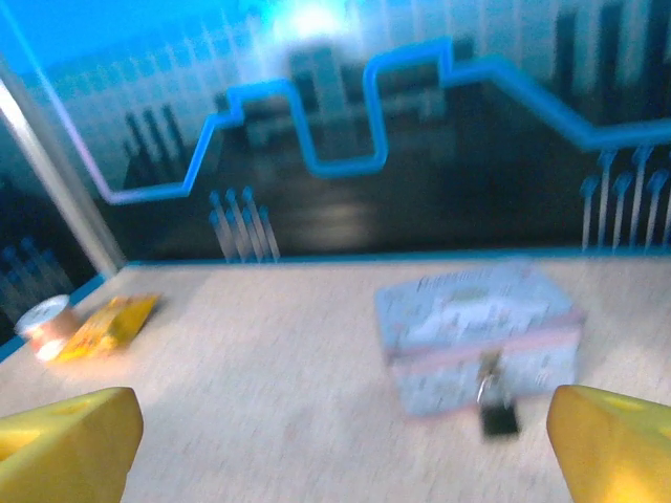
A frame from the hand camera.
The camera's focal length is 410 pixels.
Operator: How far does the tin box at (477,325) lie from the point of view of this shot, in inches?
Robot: 14.6 in
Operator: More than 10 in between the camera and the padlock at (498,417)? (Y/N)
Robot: Y
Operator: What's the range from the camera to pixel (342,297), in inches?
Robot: 23.7 in
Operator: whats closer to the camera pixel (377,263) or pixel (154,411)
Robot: Pixel (154,411)
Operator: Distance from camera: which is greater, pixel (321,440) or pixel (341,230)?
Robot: Pixel (341,230)
